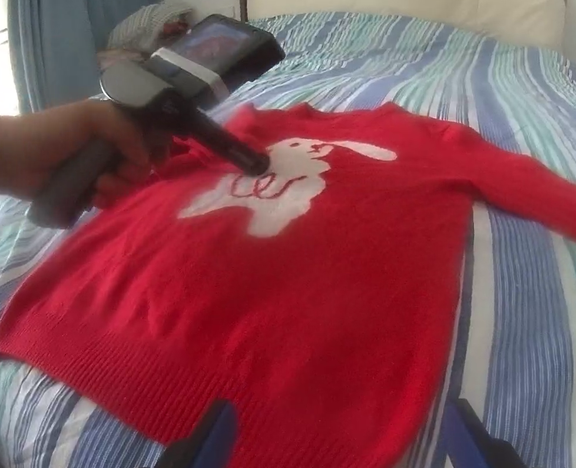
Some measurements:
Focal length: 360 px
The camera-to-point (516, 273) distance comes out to 8.3 in.
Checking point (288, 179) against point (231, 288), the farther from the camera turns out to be point (288, 179).
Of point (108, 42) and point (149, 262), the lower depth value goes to point (149, 262).
